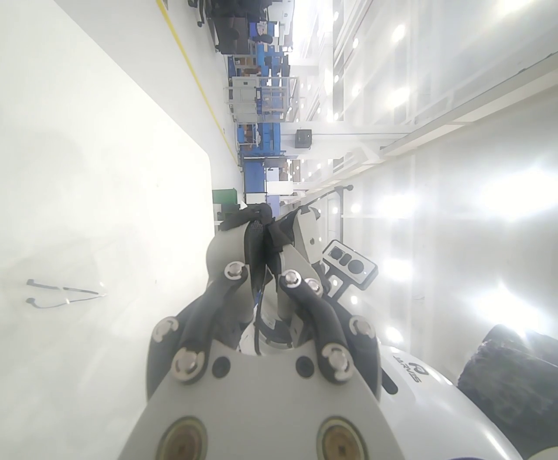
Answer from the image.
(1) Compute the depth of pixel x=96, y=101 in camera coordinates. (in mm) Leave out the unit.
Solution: 276
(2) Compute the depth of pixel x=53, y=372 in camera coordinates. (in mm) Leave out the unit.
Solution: 210
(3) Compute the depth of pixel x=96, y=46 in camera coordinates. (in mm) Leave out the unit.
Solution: 280
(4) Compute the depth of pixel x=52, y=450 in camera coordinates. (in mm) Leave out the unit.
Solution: 204
